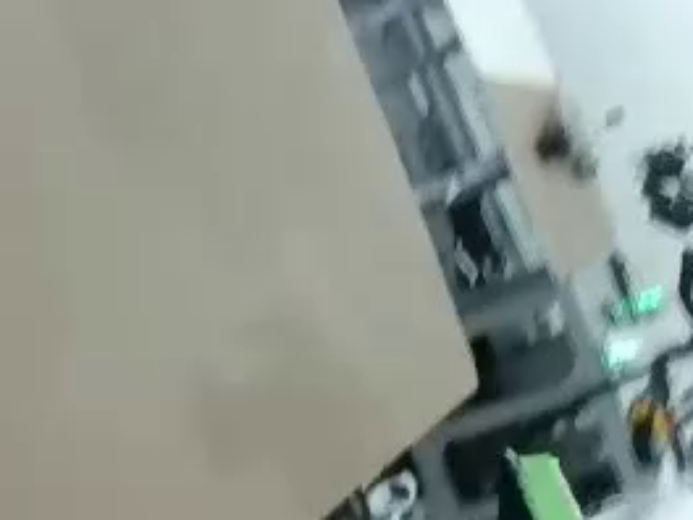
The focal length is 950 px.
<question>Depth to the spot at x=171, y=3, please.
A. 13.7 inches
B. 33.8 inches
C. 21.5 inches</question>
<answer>B.</answer>
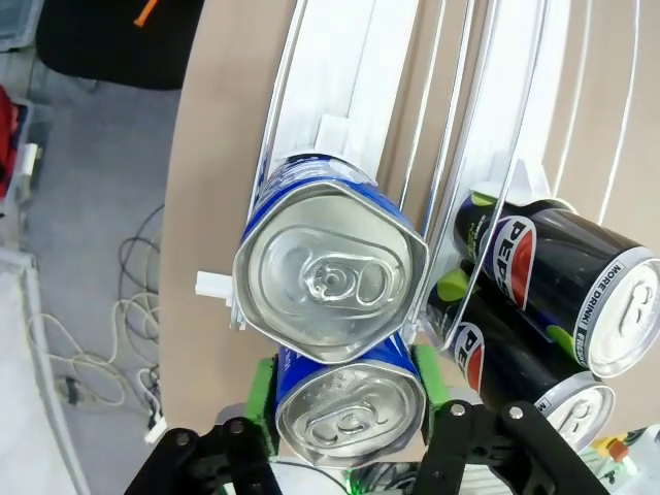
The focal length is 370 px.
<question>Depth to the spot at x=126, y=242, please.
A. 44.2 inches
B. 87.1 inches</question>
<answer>A.</answer>
